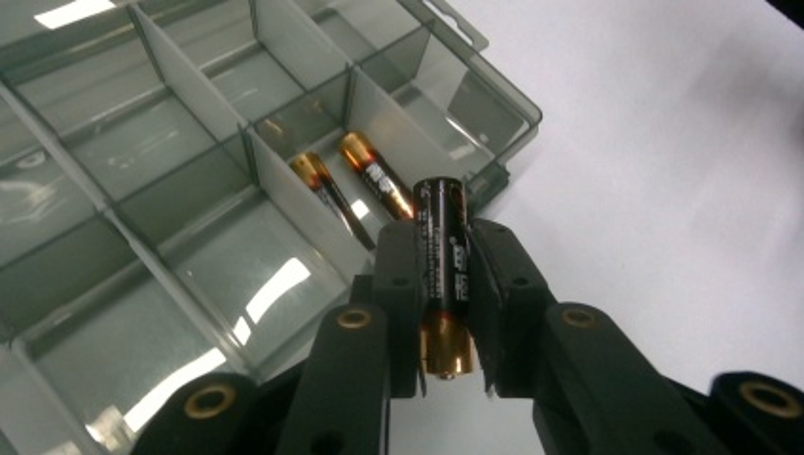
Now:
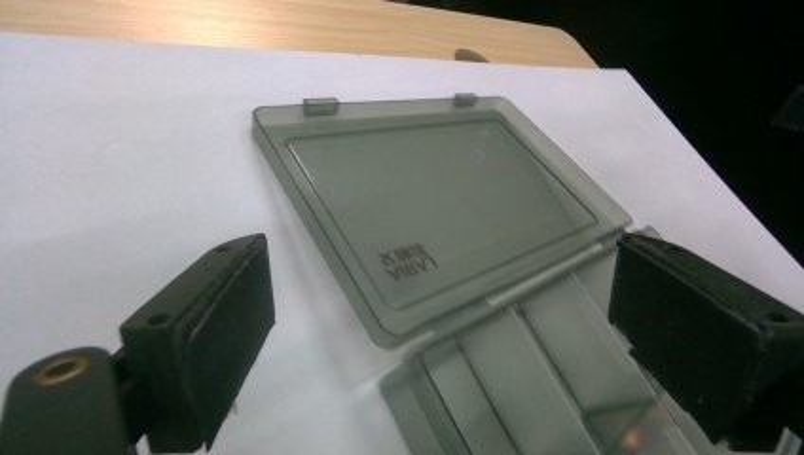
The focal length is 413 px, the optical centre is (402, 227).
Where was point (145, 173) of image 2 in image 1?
out of view
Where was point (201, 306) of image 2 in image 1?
on the gripper
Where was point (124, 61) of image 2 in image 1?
out of view
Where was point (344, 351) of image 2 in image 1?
out of view
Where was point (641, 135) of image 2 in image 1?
out of view
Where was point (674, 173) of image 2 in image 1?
out of view
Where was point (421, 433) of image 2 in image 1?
out of view
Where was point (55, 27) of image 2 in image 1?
out of view
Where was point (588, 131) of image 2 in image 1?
out of view
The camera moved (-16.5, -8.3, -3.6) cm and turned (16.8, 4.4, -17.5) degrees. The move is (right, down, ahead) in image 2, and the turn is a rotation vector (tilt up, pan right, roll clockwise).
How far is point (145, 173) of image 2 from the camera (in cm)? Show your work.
Same point in image 1: out of view, so can't triangulate
Depth by eye ≈ 17.1 cm
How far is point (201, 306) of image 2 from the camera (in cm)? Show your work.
Same point in image 1: it moves with the camera, so can't triangulate
Depth by eye ≈ 6.6 cm
